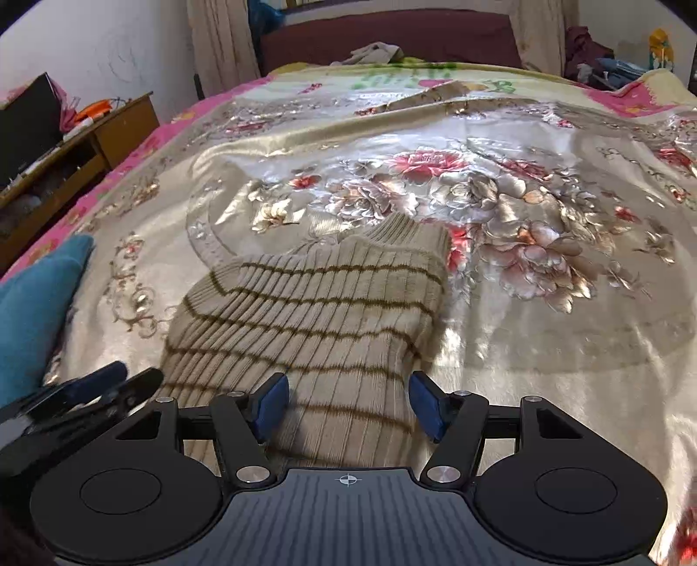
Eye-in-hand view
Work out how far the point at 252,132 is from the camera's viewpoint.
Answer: 59.4 cm
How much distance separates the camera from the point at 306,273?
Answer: 23.1 cm
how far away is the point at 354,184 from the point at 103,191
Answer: 65.4 cm
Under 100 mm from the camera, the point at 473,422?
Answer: yes
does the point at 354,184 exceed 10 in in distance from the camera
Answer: yes
